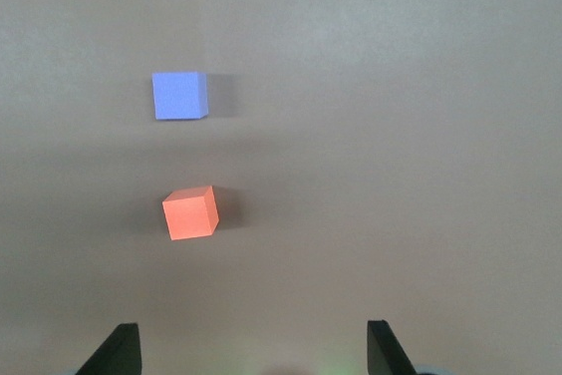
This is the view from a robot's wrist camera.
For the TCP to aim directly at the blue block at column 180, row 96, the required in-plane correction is 11.9 cm to the left and 14.0 cm up.
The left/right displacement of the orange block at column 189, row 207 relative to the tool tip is 11.7 cm to the left.
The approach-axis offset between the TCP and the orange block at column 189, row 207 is 40.6 cm.
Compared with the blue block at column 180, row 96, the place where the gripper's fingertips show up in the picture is lower.
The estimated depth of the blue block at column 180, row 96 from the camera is 52.1 cm.
